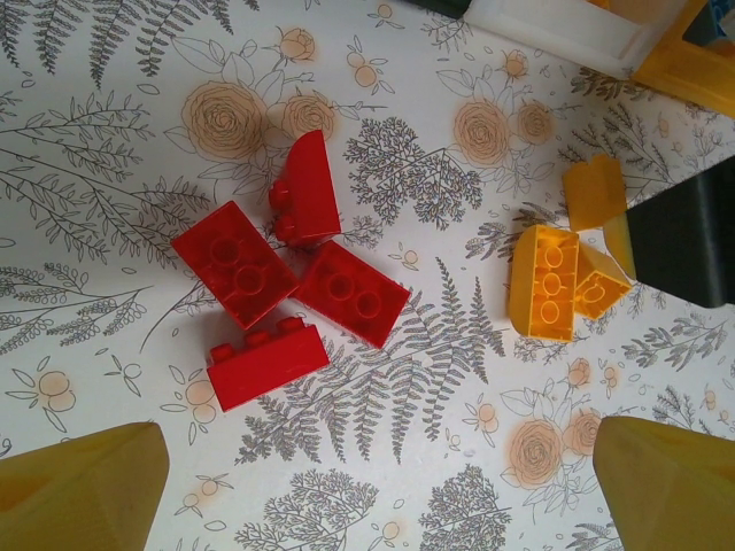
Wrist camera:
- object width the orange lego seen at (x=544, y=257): 4 cm
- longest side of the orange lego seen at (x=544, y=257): 6 cm
